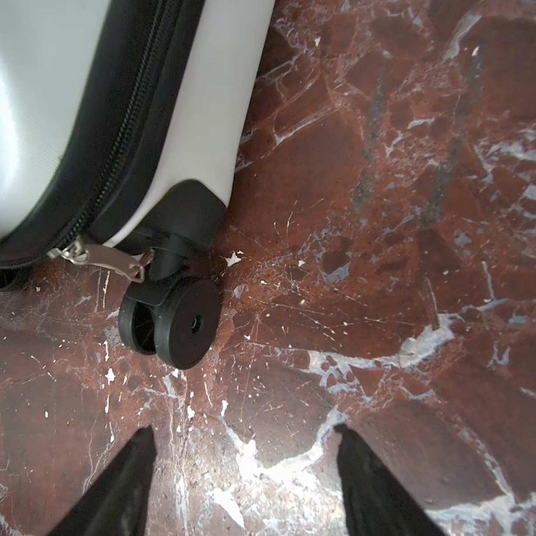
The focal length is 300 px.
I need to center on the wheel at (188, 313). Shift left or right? Left
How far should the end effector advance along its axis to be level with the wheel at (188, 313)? 0.091 m
